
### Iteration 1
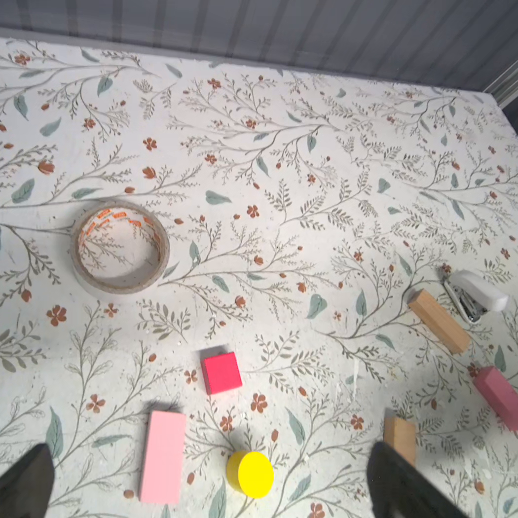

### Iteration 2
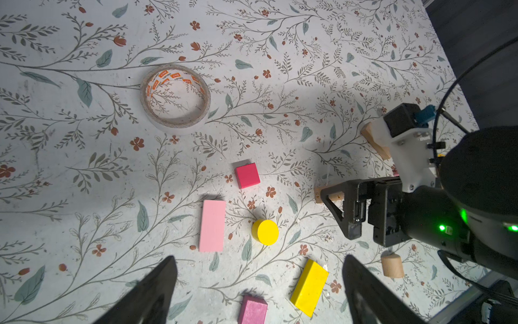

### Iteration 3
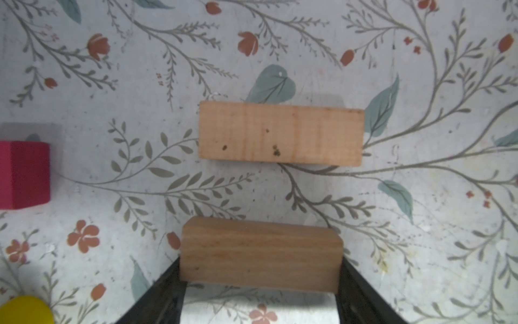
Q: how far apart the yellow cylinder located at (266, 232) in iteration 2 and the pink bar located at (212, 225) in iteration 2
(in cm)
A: 7.1
